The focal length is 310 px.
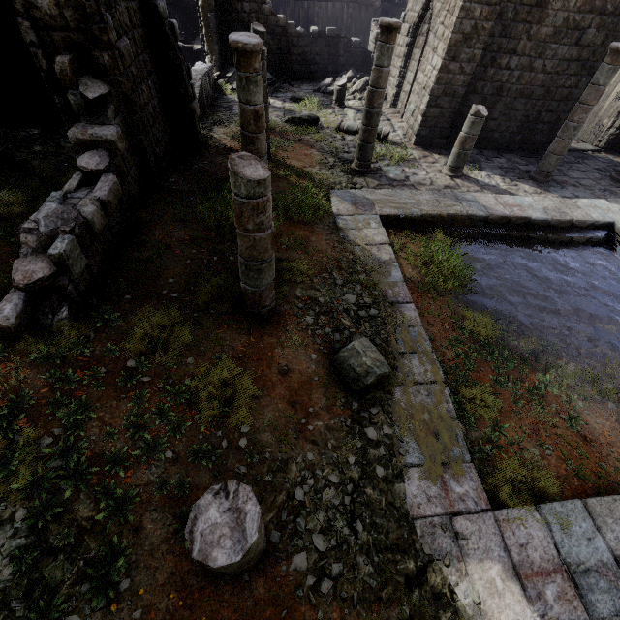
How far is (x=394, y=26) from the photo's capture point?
786 cm

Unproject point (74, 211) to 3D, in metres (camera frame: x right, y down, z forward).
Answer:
(-3.28, -1.37, 4.31)

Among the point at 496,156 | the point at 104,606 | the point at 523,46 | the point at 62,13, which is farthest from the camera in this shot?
the point at 496,156

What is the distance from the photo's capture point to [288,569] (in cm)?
338

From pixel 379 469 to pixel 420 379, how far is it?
1801mm

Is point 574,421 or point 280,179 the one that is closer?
point 574,421

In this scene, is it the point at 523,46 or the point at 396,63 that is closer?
the point at 523,46

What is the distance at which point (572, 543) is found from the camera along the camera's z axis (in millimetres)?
3967

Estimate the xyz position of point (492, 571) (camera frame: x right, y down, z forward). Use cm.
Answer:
(222, 317, 377)

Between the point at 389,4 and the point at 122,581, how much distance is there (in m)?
34.1

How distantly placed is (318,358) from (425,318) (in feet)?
9.27

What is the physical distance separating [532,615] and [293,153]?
12.3 m

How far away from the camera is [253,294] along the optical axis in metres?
5.02

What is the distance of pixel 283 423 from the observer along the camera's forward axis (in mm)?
4402

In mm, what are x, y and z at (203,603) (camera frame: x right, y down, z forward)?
(-1031, 2847, 3012)

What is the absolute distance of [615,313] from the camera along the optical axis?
761 centimetres

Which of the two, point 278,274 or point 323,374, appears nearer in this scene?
point 323,374

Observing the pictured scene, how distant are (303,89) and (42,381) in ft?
63.9

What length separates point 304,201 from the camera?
322 inches

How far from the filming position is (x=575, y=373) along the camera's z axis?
6262 mm

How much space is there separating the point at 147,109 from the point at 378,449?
858 cm

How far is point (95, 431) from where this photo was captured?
359 centimetres

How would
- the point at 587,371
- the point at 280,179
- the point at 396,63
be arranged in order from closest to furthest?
the point at 587,371 < the point at 280,179 < the point at 396,63
